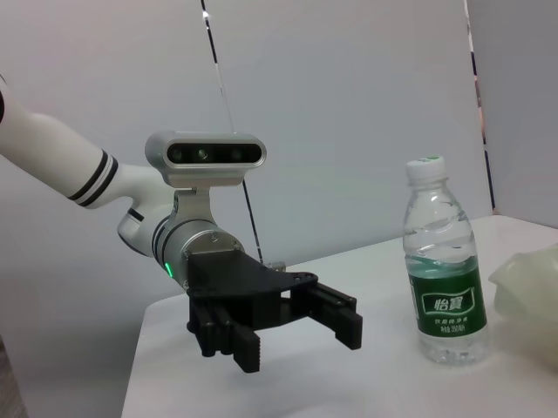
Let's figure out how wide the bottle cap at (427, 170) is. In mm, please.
31
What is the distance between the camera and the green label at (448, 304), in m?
0.446
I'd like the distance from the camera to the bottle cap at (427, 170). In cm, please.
43.9
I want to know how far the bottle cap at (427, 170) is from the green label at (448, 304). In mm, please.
114
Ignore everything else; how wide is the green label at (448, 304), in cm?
5.7
